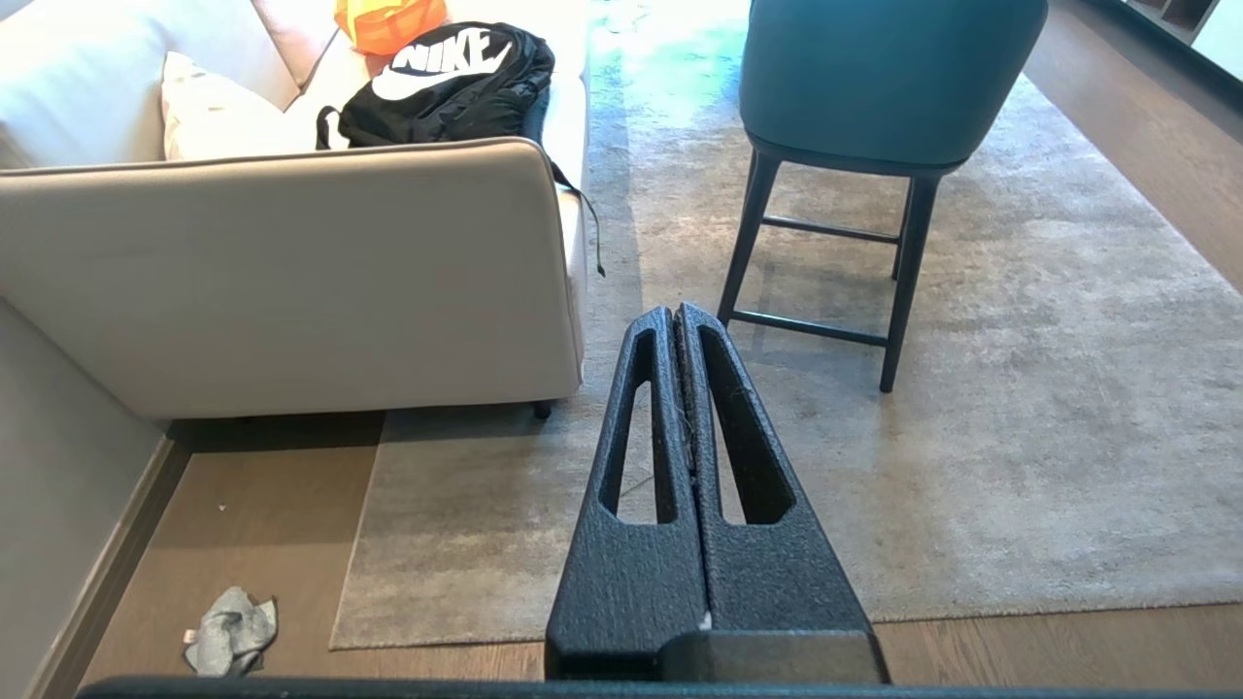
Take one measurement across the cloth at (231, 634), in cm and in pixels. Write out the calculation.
Real size ~ 11.1 cm
Endpoints: (204, 613), (259, 655)
Size in pixels = sqrt((259 - 204)**2 + (655 - 613)**2) = 69 px
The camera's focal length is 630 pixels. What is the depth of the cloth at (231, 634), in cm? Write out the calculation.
Distance = focal length * real size / size in pixels = 630 * 11.1 / 69 = 101.3 cm
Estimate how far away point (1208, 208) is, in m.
1.673
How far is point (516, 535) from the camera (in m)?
1.149
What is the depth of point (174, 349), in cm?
102.8
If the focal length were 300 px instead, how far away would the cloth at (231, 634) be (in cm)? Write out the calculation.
Distance = focal length * real size / size in pixels = 300 * 11.1 / 69 = 48.3 cm
